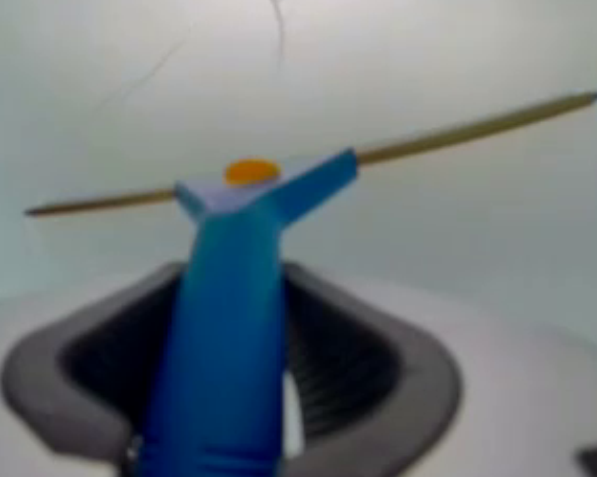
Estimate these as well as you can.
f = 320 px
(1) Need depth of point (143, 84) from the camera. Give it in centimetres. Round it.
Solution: Point (143, 84) sits about 28 cm away.
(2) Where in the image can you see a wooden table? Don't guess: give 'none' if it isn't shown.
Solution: none
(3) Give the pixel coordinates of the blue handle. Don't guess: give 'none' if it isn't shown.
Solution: (218, 381)
